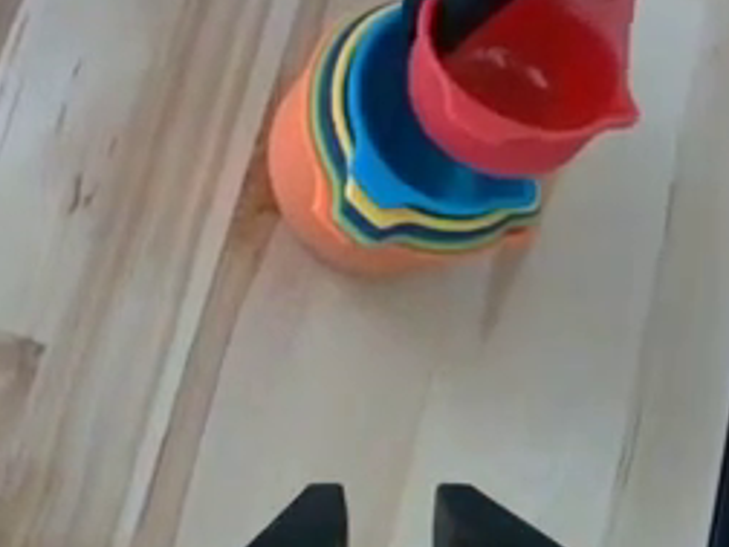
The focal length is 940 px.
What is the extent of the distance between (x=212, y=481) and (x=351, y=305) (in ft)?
0.263

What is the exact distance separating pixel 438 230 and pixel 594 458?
0.450 ft

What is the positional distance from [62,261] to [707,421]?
0.265 meters

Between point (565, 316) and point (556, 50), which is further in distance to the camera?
point (565, 316)

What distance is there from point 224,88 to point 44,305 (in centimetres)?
10.0

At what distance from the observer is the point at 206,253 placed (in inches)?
12.52

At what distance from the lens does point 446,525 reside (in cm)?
9.7

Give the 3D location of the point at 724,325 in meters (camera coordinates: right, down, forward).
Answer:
(0.153, 0.023, 0.407)

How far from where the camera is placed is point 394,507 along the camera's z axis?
1.072 feet

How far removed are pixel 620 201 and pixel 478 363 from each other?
0.099 meters

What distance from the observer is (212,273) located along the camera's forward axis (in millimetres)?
317

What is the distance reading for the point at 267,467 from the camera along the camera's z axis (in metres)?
0.311

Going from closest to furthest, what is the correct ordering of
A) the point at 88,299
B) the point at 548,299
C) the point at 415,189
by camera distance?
the point at 415,189, the point at 88,299, the point at 548,299

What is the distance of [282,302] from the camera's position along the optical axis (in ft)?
1.068

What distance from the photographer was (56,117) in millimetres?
307

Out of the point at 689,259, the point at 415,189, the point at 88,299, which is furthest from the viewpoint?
the point at 689,259

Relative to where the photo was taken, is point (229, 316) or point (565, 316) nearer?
point (229, 316)

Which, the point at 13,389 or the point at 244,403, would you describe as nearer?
the point at 13,389

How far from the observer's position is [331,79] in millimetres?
278

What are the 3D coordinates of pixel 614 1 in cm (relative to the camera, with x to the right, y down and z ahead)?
(7.1, -7.7, 28.0)

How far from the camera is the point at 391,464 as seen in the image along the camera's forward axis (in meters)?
0.330

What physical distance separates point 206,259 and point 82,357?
5.4 cm

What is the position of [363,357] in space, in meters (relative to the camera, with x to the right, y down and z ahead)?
(-0.001, 0.030, 0.334)
